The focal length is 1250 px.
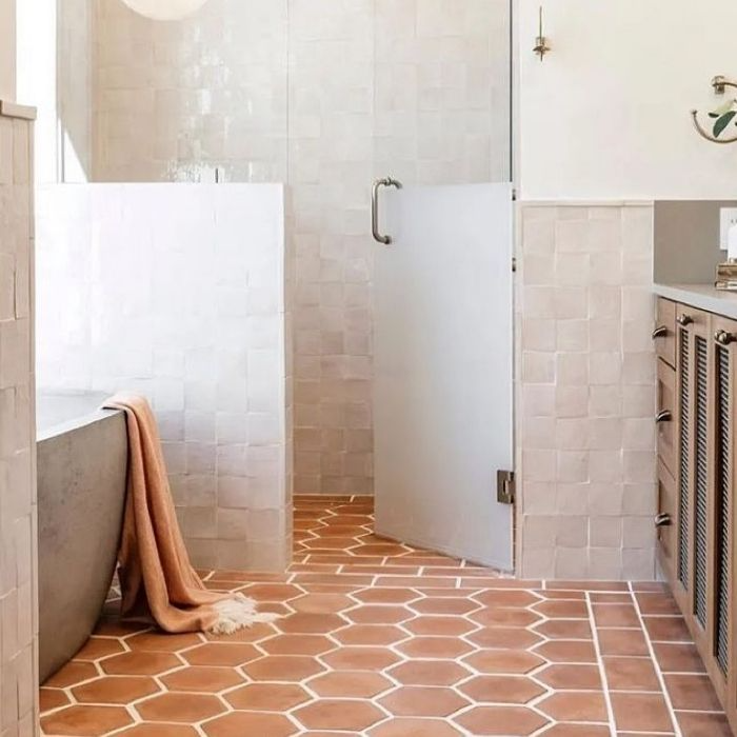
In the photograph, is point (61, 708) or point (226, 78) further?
point (226, 78)

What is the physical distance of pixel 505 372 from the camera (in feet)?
13.0

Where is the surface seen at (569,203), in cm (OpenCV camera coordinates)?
(61, -50, 379)

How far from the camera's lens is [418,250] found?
14.0ft

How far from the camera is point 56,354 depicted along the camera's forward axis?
3.97 metres

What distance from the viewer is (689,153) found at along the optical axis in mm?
3777

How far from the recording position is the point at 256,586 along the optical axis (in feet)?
12.4

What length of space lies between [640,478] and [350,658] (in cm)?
119

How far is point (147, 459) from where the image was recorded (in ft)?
11.1

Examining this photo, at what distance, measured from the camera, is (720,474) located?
2.55 meters

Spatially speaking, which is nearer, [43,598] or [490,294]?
[43,598]

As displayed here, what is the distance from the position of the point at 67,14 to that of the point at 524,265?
2159 millimetres

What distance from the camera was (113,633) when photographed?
332 cm

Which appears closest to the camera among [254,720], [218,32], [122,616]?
[254,720]

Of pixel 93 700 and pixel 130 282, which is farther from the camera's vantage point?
pixel 130 282

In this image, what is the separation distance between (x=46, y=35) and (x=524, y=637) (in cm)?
287

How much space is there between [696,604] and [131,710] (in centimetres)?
130

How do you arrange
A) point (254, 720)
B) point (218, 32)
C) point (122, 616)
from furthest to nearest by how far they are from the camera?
point (218, 32), point (122, 616), point (254, 720)

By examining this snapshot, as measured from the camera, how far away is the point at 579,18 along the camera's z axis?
3779mm

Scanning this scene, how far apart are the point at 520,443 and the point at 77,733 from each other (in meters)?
1.74

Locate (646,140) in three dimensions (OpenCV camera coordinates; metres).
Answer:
(0.84, -0.69, 3.79)

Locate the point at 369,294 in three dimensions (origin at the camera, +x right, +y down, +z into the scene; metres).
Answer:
(0.00, -0.31, 5.23)

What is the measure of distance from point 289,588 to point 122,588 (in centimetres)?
54
